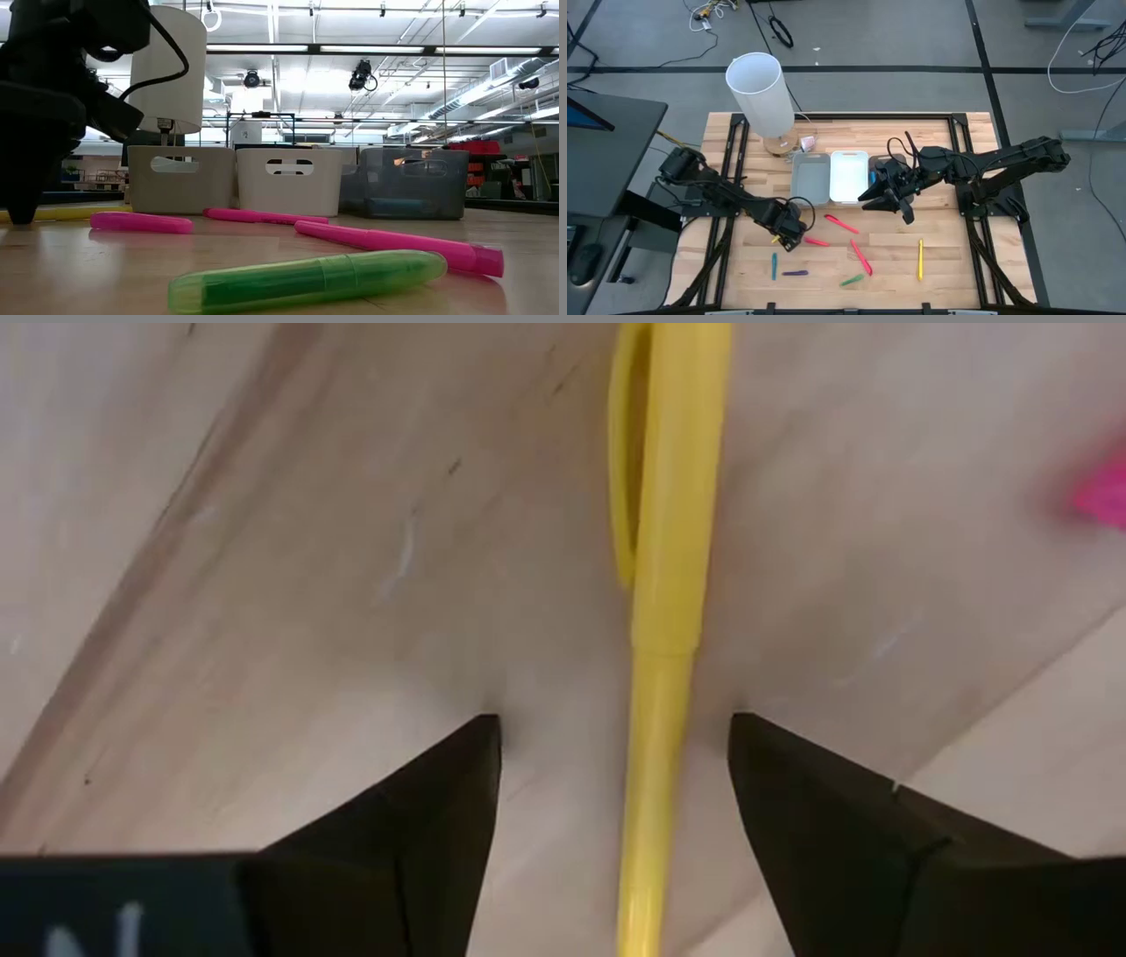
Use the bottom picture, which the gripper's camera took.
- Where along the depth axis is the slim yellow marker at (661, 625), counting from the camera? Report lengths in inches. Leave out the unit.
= 3.7
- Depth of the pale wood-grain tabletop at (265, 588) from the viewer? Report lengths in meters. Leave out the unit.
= 0.098
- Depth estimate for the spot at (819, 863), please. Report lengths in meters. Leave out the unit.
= 0.076
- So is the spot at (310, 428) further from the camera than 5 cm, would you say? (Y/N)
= Y
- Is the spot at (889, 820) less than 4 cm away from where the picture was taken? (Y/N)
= N
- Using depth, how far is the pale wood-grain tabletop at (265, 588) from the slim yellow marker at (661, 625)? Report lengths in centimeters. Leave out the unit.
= 6.8
